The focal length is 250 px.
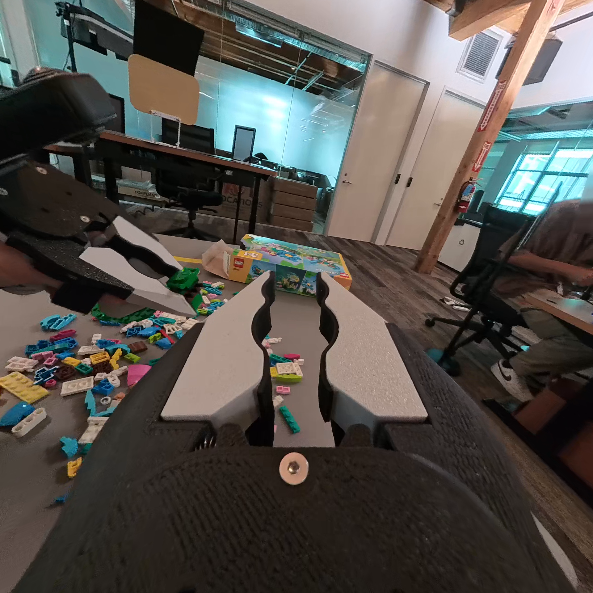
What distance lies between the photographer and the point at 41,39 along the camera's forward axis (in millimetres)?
2648

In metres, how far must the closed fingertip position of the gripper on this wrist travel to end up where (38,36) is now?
4.590

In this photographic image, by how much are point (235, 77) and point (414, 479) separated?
4.235 m

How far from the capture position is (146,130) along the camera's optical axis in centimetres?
319.3

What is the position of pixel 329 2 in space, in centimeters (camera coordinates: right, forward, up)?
(39.0, 292.1, 345.4)

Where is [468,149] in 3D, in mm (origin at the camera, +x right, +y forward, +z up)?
(2010, 2910, 1721)

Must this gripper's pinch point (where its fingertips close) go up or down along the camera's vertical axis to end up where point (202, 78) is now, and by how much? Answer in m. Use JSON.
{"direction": "up", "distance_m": 2.677}

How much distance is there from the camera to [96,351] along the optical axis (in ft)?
0.959

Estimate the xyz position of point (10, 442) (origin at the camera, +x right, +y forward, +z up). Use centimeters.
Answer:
(-23.3, 20.3, -11.9)

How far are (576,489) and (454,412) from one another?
1.701 m

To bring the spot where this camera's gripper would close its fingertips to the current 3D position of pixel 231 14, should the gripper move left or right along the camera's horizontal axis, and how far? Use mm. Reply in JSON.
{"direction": "left", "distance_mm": 756}

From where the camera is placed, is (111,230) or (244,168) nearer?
(111,230)

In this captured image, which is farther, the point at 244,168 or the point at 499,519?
the point at 244,168

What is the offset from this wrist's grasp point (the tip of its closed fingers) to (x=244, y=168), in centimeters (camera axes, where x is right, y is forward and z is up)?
(-33.7, 144.8, 80.8)

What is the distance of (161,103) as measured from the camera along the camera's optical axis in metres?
1.375

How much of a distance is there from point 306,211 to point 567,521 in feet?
13.096

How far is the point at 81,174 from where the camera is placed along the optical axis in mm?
1733

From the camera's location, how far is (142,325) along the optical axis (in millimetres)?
346

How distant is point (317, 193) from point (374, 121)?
127.6 cm

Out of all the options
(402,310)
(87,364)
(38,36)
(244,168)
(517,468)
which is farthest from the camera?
(38,36)

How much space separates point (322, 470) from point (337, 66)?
14.910ft

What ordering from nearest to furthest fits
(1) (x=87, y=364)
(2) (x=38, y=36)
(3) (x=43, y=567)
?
(3) (x=43, y=567) < (1) (x=87, y=364) < (2) (x=38, y=36)

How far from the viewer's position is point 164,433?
0.060 meters

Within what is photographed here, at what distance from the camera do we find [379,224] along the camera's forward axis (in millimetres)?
4447

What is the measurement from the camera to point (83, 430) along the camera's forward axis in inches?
8.73

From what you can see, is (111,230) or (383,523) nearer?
(383,523)

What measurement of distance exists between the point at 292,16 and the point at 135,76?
2827mm
